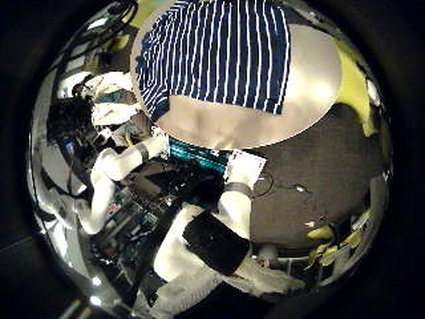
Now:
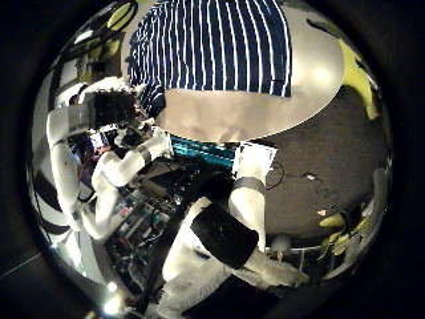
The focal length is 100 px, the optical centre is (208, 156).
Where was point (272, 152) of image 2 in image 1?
[262, 161]
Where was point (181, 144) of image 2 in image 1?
[178, 146]
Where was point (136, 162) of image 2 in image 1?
[134, 159]
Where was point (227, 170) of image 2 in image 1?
[219, 176]
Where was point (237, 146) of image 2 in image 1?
[230, 154]
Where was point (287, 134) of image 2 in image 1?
[278, 146]
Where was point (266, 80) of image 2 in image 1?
[261, 98]
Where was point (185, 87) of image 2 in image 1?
[189, 95]
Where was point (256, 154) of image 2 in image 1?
[246, 163]
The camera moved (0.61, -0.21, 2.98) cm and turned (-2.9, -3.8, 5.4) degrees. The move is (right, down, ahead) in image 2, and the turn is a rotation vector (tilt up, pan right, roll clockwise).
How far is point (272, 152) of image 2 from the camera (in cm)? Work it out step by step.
Same point in image 1: (262, 161)
Lens distortion: too large to triangulate
Depth ≈ 30.8 cm
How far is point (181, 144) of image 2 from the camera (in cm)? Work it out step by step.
Same point in image 1: (178, 146)
Lens distortion: small
Corrected for the turn = (178, 146) rotated by (2.9, 3.8, -5.4) degrees = (184, 144)
Parallax in x = 184 - 181 = 3 px, too small to triangulate
Depth ≈ 48.3 cm
